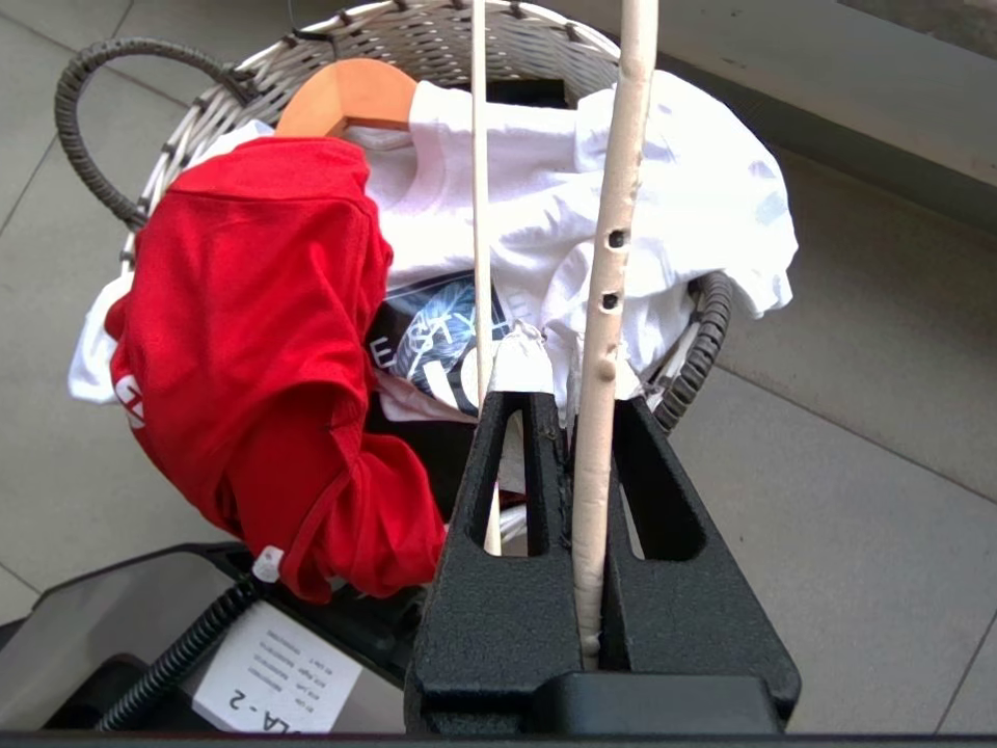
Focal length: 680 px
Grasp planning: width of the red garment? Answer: 124 mm
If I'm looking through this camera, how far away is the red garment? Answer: 327 mm
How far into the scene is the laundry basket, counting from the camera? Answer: 439 mm
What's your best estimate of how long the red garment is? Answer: 255 mm
